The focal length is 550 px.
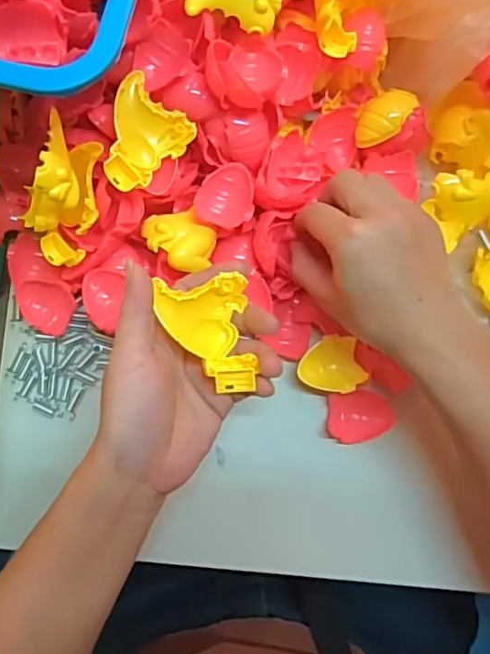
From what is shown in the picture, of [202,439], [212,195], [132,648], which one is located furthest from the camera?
[132,648]

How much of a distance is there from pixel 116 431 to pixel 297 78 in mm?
255

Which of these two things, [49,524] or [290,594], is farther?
[290,594]

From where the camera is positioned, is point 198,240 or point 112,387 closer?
point 112,387

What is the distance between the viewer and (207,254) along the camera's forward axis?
38.1 cm

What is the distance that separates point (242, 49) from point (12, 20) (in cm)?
15.1

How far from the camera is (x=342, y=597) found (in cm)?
40.9

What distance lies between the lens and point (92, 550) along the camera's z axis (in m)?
0.294

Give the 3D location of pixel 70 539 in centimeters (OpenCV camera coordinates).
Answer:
(-9.4, 11.1, 29.3)

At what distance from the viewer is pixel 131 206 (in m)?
0.359

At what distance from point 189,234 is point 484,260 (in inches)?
8.18

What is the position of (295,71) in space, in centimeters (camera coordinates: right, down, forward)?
(3.3, -17.1, 35.9)

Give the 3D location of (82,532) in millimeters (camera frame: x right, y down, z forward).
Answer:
(-87, 108, 293)

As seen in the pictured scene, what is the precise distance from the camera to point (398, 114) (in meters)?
0.376

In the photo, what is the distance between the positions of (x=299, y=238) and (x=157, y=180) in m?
0.106

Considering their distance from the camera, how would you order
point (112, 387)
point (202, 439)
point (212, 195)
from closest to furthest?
point (112, 387) → point (202, 439) → point (212, 195)

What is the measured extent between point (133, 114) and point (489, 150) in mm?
255

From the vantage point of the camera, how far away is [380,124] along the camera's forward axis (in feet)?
1.243

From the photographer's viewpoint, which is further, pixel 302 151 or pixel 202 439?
pixel 302 151

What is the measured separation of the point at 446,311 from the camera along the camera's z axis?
32.9 centimetres

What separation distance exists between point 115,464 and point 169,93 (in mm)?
236

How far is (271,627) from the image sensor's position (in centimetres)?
39.6

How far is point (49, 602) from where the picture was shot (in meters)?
0.289
